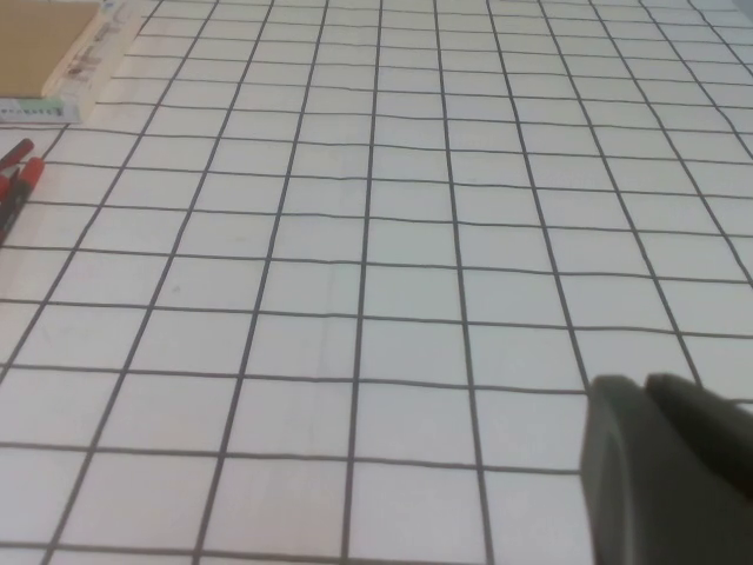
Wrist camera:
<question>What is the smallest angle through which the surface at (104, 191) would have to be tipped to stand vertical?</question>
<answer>approximately 90 degrees</answer>
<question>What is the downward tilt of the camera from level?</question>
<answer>approximately 40 degrees</answer>
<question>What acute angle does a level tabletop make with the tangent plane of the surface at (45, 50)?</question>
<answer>approximately 5 degrees</answer>
